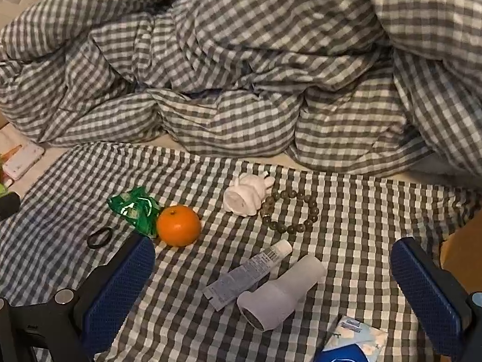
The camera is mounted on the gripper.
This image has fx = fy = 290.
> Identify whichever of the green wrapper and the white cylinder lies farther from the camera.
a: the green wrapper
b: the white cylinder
a
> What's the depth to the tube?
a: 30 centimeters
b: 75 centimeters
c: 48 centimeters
a
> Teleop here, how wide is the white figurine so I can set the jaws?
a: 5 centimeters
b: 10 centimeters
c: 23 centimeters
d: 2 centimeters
a
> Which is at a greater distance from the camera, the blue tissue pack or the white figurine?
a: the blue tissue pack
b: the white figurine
b
